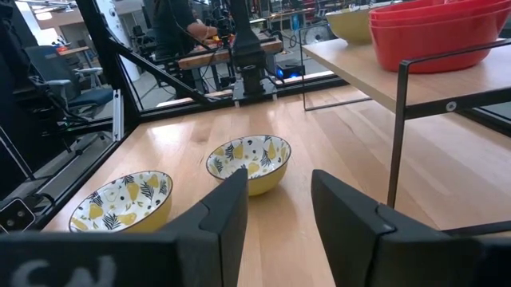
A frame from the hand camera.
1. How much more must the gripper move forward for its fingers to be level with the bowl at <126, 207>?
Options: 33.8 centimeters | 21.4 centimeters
21.4 centimeters
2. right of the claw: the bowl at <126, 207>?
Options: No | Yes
No
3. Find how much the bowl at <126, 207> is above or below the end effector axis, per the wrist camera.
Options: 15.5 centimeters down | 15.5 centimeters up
15.5 centimeters down
